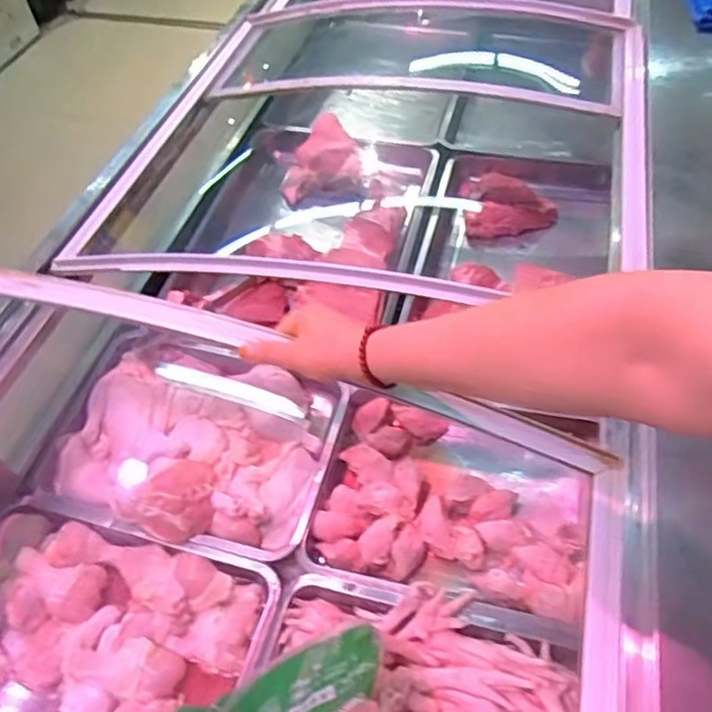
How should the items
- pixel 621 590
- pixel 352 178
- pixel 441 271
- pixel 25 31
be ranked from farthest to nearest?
1. pixel 25 31
2. pixel 352 178
3. pixel 441 271
4. pixel 621 590

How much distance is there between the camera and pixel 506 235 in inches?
45.94

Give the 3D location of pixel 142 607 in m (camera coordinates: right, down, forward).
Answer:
(-0.253, 0.298, 0.762)

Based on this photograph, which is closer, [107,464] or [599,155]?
[107,464]

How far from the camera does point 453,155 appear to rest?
1.230 meters

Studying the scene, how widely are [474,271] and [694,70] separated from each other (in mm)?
1952

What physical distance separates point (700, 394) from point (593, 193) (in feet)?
3.210

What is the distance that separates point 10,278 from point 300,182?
0.696m

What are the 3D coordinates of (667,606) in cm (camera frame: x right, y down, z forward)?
(25.6, 20.6, 51.7)

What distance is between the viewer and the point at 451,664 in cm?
69.7

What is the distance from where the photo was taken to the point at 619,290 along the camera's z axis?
0.386m

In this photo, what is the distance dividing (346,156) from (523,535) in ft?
2.583

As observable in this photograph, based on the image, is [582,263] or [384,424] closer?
[384,424]

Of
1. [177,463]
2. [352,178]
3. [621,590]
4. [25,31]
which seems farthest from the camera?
[25,31]

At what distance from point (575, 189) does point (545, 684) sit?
88.7 centimetres

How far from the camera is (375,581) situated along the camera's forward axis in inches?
30.17

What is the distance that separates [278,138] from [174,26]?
61.69 inches

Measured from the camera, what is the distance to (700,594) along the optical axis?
0.515m

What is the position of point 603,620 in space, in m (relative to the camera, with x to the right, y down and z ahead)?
(0.205, 0.219, 0.524)

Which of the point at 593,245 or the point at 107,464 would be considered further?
the point at 593,245

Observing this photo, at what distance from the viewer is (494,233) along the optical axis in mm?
1168

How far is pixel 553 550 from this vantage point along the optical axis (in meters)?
0.779

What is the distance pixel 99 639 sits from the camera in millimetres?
754
